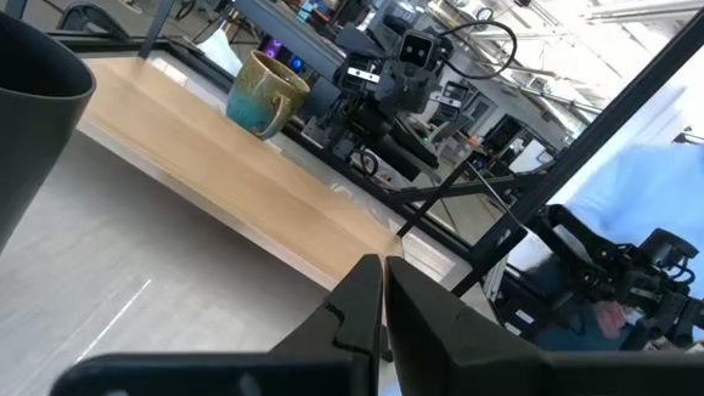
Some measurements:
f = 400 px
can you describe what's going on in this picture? it's a tilted view from a robot's gripper in a busy lab or workshop. a light wooden shelf runs across a pale surface, with some drinkware around, and there's a black metal frame with robot equipment behind it. someone in light blue seems to be off to the right.
What's the z-distance of pixel [139, 329] from the camera? (Unit: meters) approximately 0.242 m
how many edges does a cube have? a cube has 12 edges.
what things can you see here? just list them a mug, a dark cup-like container, a wooden shelf, robot arms, a metal frame, gripper fingers
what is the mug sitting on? the light wooden shelf
Give the depth of pixel [189, 292] relative to the camera. (Unit: meters) approximately 0.289 m
Tell me if pixel [48, 56] is nearer to the camera than 0.087 m. Yes or no? no
Compare the depth of pixel [13, 299] and the black cup located at [4, 151]; which is closer to the camera? the black cup located at [4, 151]
